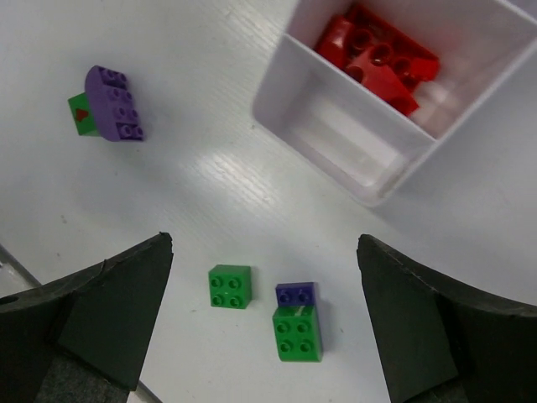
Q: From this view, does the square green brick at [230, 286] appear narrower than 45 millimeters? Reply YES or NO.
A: YES
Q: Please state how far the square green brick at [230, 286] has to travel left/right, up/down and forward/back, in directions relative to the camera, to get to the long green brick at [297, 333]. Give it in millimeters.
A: 54 to the right, 32 down and 17 back
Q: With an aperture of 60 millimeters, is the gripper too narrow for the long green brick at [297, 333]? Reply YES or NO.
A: NO
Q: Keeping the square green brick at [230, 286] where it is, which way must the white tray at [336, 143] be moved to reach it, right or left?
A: left
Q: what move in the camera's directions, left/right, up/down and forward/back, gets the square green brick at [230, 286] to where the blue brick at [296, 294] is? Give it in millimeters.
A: 55 to the right, 6 down and 2 back
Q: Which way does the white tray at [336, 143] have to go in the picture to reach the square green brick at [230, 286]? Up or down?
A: down
